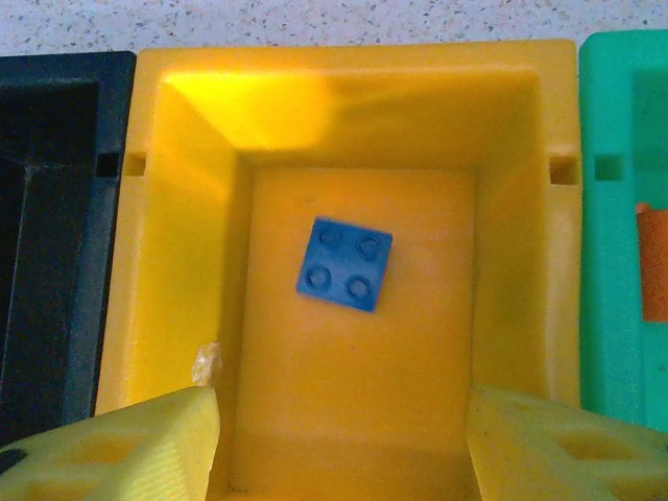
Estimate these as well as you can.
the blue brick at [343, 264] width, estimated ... 0.031 m
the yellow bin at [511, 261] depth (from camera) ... 0.123 m
